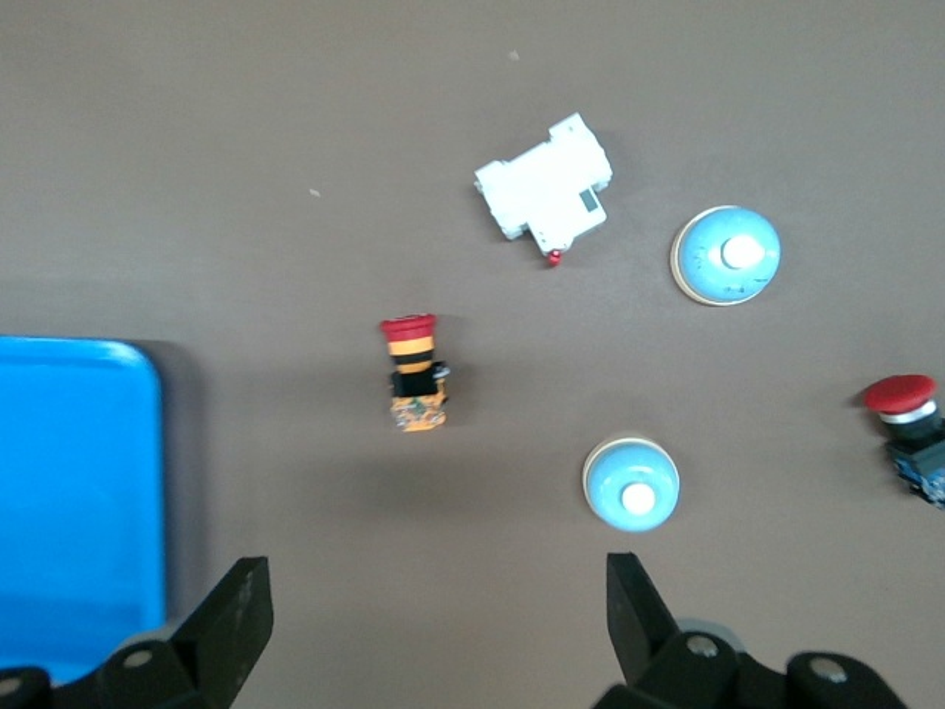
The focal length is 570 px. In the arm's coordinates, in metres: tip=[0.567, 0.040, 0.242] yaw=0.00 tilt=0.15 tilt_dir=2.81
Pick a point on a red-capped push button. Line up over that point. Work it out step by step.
Red-capped push button: pixel (907, 392)
Going straight down, the gripper lands at: (507, 418)
Gap right in the picture ≈ 0.247 m
Gap up in the picture ≈ 0.024 m
Picture right, in the arm's axes = (cos(yaw), sin(yaw)) = (cos(0.00), sin(0.00)) = (1.000, 0.000)
Picture up, in the arm's axes = (-sin(yaw), cos(yaw)) = (0.000, 1.000)
Move = gap right × picture right + gap up × picture up = 0.247 × (1.000, 0.000) + 0.024 × (0.000, 1.000) = (0.247, 0.024) m
New position = tip + move = (0.567, 0.040) + (0.247, 0.024) = (0.814, 0.064) m
Distance to move = √(0.247² + 0.024²) = 0.248 m
Lined up before moving (within 0.02 m)? 0.248 ≥ 0.02, so no
